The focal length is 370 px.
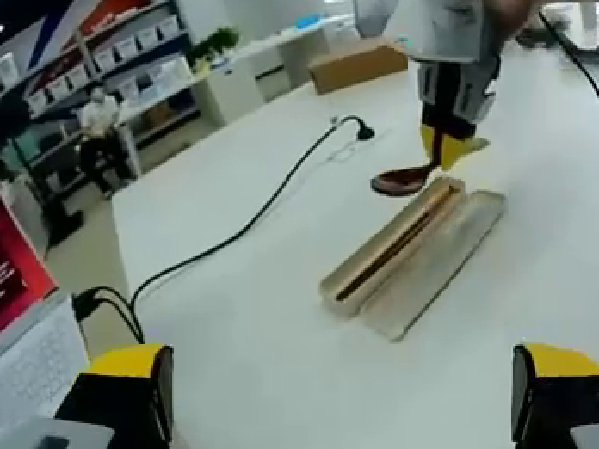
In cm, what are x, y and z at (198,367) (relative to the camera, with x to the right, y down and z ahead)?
(-12.4, 17.0, 40.1)

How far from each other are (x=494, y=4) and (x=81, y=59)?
18.821ft

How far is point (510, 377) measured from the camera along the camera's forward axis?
0.830 ft

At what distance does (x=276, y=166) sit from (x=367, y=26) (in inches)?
98.81

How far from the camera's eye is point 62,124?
4420 mm

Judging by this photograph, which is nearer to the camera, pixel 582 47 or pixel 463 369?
pixel 463 369

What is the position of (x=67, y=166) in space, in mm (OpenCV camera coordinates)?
(-3390, -713, 4456)

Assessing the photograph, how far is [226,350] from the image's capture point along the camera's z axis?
0.409m

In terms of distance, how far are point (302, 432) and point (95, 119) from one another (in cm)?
438.2

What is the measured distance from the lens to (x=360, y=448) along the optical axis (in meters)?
0.263

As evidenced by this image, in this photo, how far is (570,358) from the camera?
0.082 m

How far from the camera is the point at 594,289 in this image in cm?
26.7

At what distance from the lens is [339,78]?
3.393ft

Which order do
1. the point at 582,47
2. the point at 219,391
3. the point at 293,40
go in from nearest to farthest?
1. the point at 219,391
2. the point at 582,47
3. the point at 293,40

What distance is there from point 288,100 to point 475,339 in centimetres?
101.1

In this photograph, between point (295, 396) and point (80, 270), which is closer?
point (295, 396)

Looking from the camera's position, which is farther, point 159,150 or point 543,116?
point 159,150

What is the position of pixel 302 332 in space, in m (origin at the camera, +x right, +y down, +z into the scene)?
(0.000, 0.120, 0.391)

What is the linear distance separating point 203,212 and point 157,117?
4.530m

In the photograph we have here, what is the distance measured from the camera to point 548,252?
32.9 centimetres

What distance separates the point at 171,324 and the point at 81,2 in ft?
18.931

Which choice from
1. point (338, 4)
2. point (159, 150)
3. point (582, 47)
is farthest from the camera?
point (159, 150)

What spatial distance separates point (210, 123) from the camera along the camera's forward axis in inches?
126.80
